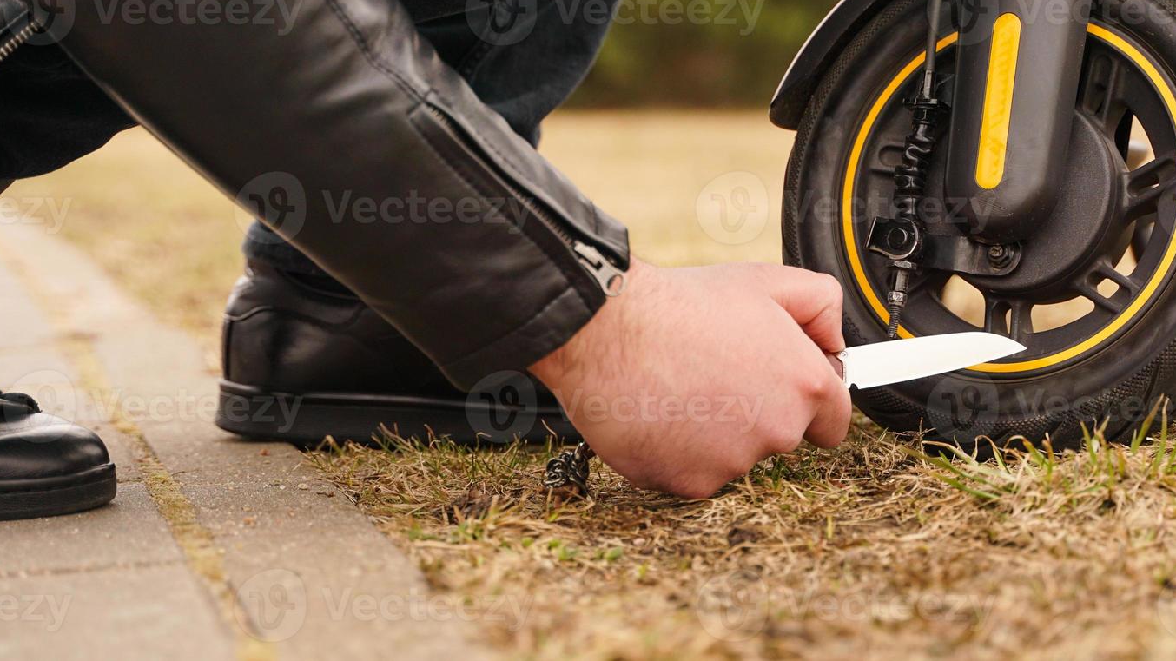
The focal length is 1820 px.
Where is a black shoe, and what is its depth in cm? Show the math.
Pixel: (353, 374)
Edges: (222, 338), (577, 438)
Apparent size = sqrt((577 - 222)**2 + (438 - 338)**2) = 369 px
True size ~ 20.1 cm
Distance = focal length * true size / apparent size = 1820 * 20.1 / 369 = 99.1 cm
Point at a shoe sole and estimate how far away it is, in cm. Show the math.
Pixel: (379, 419)
Edges: (216, 410), (577, 432)
Apparent size = sqrt((577 - 216)**2 + (432 - 410)**2) = 362 px
True size ~ 19.6 cm
Distance = focal length * true size / apparent size = 1820 * 19.6 / 362 = 98.5 cm
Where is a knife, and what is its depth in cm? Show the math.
Pixel: (921, 357)
Edges: (843, 369), (1025, 346)
Apparent size = sqrt((1025 - 843)**2 + (369 - 346)**2) = 183 px
True size ~ 8.7 cm
Distance = focal length * true size / apparent size = 1820 * 8.7 / 183 = 86.5 cm
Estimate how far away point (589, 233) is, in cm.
73.8
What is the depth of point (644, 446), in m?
0.773
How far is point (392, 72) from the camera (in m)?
0.711
